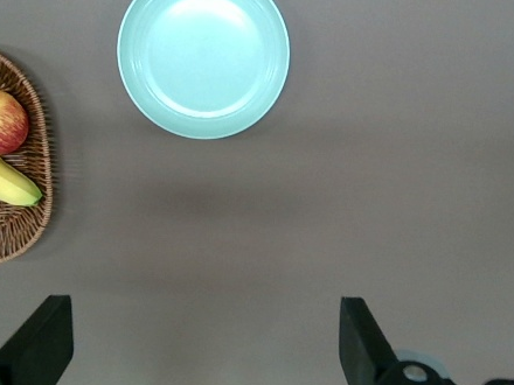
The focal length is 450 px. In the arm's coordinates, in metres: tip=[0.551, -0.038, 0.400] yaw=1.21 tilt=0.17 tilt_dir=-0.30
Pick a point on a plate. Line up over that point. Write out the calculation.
Plate: pixel (202, 34)
Spot straight below the gripper: (224, 104)
Error right in the picture ≈ -0.024 m
Error up in the picture ≈ 0.083 m
Picture right, in the arm's axes = (cos(yaw), sin(yaw)) = (cos(1.21), sin(1.21)) = (0.353, 0.936)
Picture up, in the arm's axes = (-sin(yaw), cos(yaw)) = (-0.936, 0.353)
Move = error right * picture right + error up * picture up = -0.024 * (0.353, 0.936) + 0.083 * (-0.936, 0.353) = (-0.086, 0.007) m
Goal = tip + move = (0.551, -0.038) + (-0.086, 0.007) = (0.465, -0.031) m
Distance to move = sqrt((-0.086)^2 + 0.007^2) = 0.086 m
Lined up already (within 0.02 m)? 0.086 >= 0.02, so no
